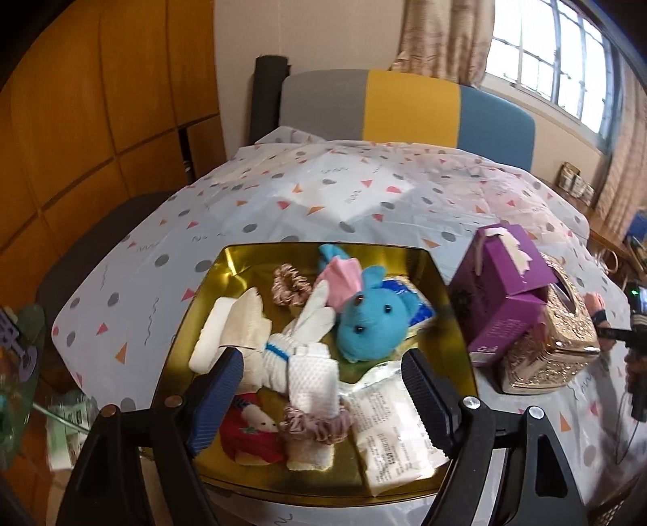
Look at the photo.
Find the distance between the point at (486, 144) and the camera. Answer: The point at (486, 144) sits about 71.7 centimetres away.
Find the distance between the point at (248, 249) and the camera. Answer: The point at (248, 249) sits about 32.7 centimetres away.
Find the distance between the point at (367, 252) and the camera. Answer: The point at (367, 252) sits about 31.6 centimetres away.
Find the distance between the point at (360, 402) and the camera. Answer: The point at (360, 402) sits about 18.9 centimetres away.
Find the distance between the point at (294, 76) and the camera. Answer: The point at (294, 76) sits about 82.3 centimetres away.
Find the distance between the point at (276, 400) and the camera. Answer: The point at (276, 400) sits about 22.1 centimetres away.
